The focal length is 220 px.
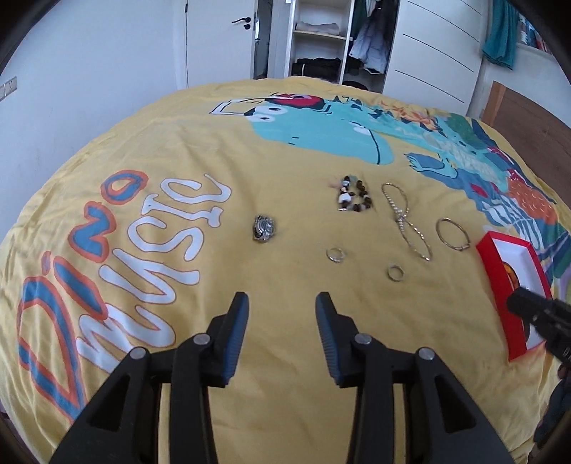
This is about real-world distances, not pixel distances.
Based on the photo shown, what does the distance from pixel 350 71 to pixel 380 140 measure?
1.22m

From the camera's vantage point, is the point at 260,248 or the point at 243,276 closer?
the point at 243,276

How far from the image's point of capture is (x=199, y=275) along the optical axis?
0.639 ft

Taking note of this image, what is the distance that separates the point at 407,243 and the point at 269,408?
0.24 m

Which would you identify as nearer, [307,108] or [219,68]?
[307,108]

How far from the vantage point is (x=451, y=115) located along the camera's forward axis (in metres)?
0.74

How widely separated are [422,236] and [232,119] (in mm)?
471

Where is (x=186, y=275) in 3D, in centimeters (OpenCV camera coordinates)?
(-9.1, 3.3, 19.2)

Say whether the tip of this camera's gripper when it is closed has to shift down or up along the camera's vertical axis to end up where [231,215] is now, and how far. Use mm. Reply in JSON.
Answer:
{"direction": "up", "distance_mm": 65}

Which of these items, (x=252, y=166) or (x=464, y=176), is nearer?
(x=252, y=166)

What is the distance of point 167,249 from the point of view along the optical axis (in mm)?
209

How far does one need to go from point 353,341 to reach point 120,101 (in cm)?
191.0

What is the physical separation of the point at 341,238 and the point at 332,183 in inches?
4.03

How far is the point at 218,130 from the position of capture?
0.41 meters

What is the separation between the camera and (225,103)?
0.56 metres

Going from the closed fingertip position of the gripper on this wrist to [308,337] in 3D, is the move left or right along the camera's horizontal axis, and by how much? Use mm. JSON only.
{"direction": "right", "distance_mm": 22}

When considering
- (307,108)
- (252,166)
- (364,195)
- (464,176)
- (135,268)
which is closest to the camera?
(135,268)

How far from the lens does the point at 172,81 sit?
1.53 m

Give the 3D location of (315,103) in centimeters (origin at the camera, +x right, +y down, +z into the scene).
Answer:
(10.0, -42.2, 57.5)

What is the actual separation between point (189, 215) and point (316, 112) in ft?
1.58

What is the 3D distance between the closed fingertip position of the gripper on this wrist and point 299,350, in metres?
0.06

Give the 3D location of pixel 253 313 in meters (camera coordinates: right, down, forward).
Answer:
(-0.025, 0.063, 0.180)

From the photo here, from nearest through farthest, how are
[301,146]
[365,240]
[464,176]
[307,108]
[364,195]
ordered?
[365,240] → [364,195] → [301,146] → [464,176] → [307,108]

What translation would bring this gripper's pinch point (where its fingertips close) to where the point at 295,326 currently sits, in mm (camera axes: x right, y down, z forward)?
(11, 38, 45)

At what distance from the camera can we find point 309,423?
0.392 feet

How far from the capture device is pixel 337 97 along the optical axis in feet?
2.19

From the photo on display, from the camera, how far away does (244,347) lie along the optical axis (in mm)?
158
